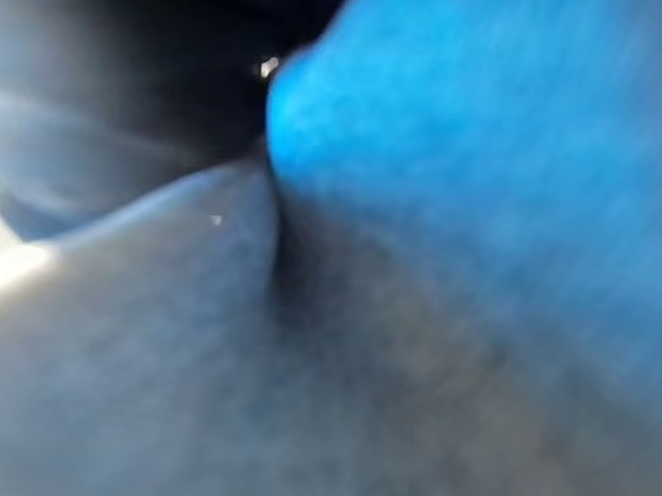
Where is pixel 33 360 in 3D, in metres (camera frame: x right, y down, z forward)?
(-0.032, 0.012, 0.042)

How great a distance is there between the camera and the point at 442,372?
1.96 inches

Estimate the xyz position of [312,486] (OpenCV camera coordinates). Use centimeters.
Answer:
(-0.2, 2.5, 4.1)

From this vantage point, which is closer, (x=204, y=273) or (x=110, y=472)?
(x=110, y=472)

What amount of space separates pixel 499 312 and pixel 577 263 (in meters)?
0.010

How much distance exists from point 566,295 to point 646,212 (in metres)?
0.011

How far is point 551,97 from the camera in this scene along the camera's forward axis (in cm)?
4.4

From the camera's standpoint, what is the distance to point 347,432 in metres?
0.046

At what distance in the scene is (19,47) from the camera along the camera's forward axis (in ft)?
0.200

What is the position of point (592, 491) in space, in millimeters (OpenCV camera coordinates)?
(26, 25, 39)

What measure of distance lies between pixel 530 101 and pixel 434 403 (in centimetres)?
3.6

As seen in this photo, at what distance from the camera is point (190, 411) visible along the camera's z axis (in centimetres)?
4.3

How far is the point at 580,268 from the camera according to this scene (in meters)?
0.045

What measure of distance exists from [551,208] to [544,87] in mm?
13

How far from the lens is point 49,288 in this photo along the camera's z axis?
4.8cm

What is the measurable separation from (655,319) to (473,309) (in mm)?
18

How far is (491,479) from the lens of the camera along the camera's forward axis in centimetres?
4.1

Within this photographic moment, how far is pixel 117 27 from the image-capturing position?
61mm
